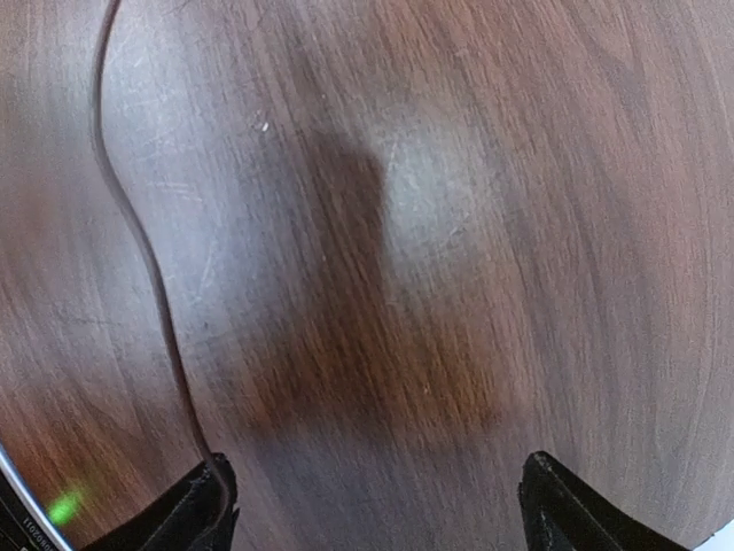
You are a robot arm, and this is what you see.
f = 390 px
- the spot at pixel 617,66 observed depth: 3.6 inches
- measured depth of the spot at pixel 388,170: 3.7 inches
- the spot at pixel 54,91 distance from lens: 3.3 inches
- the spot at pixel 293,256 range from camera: 3.8 inches
